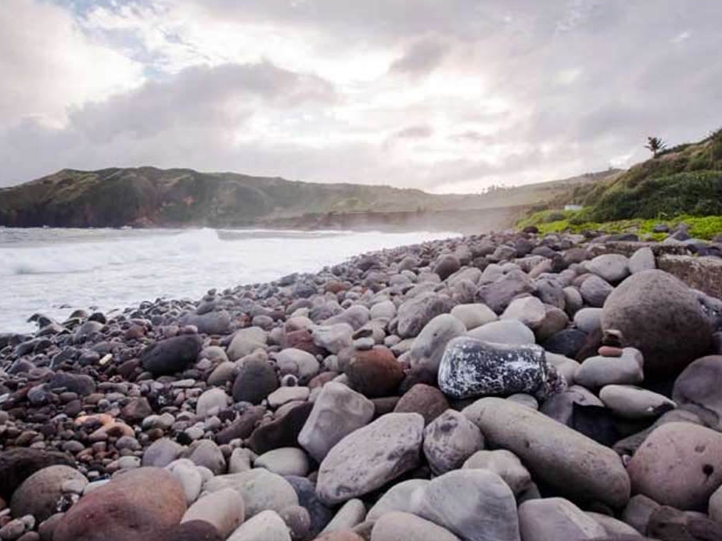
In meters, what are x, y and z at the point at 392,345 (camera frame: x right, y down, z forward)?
(0.26, 0.65, 3.97)

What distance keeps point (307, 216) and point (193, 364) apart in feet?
209

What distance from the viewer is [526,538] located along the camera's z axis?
69.4 inches

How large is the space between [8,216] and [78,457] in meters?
87.7

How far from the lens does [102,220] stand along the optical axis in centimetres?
7654

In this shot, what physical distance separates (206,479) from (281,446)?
54 cm

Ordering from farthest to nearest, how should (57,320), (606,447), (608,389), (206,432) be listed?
(57,320)
(206,432)
(608,389)
(606,447)

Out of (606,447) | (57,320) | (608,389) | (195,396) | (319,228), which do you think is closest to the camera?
(606,447)

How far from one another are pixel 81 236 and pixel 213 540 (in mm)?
37555

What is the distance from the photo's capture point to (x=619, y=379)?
2713 millimetres

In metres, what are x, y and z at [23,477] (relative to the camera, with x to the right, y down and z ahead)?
(-1.88, 1.16, 2.44)

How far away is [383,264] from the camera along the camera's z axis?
9.95 meters

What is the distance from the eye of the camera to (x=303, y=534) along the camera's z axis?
6.70 ft

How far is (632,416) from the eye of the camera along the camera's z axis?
252cm

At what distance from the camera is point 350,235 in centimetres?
3654

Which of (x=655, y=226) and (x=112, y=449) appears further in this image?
(x=655, y=226)

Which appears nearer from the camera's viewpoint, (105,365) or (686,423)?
(686,423)

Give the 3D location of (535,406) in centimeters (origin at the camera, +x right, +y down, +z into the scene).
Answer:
(93, 74, 254)

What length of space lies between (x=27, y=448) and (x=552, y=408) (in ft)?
10.2

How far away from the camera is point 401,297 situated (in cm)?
585

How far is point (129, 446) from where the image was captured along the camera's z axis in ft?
9.95

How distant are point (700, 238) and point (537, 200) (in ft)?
151

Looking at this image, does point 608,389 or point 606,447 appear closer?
point 606,447
